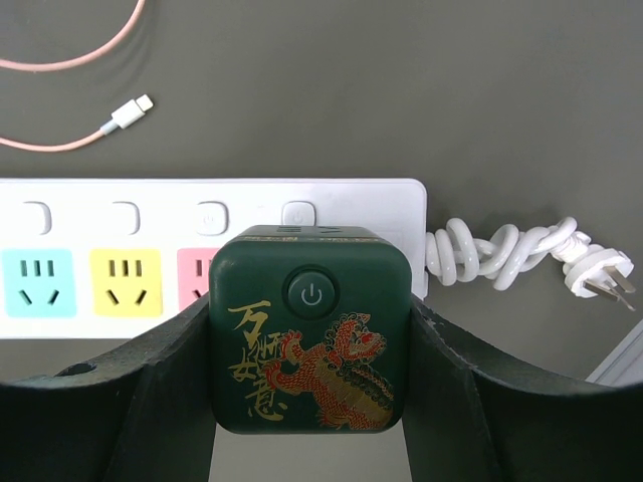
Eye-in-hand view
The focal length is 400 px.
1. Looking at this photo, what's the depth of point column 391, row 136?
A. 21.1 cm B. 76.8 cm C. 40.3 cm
A.
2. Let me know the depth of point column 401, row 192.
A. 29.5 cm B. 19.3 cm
B.
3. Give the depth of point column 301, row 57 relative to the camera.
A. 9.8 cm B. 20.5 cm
B.
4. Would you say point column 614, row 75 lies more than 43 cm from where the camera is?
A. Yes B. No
B.
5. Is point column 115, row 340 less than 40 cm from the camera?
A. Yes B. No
A.
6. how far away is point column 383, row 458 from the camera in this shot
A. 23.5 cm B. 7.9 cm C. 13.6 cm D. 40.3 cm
A.
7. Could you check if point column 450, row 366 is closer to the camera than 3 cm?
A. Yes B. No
B.
